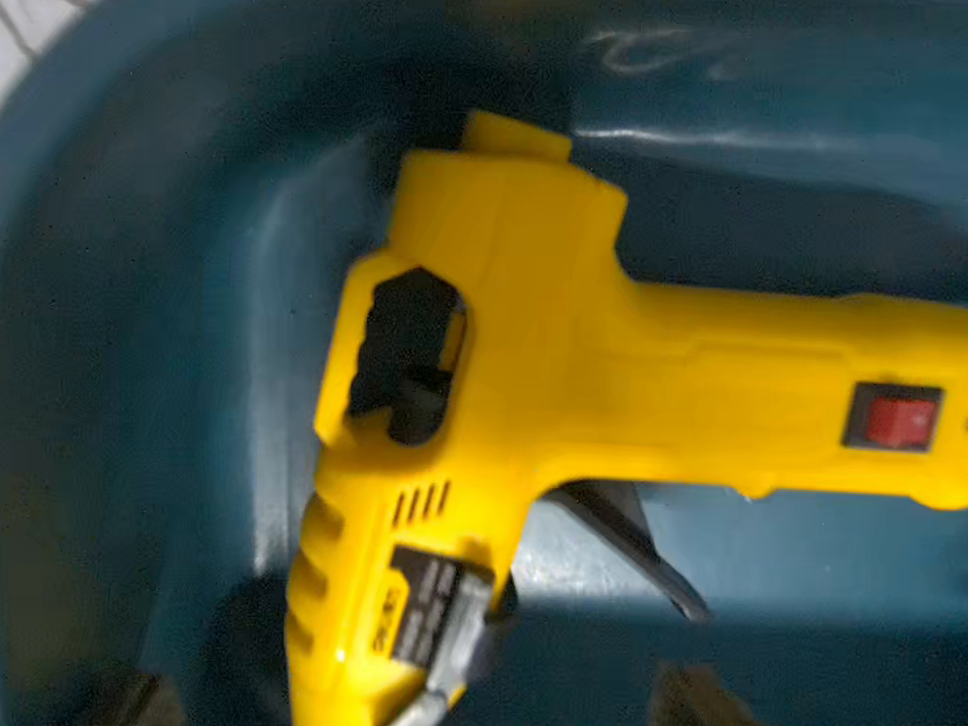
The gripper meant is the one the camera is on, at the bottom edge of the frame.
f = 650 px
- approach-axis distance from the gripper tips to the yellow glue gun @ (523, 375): 1.5 centimetres
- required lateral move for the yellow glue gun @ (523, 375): Right
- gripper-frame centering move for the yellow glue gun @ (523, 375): 1.3 centimetres to the right, 4.3 centimetres up
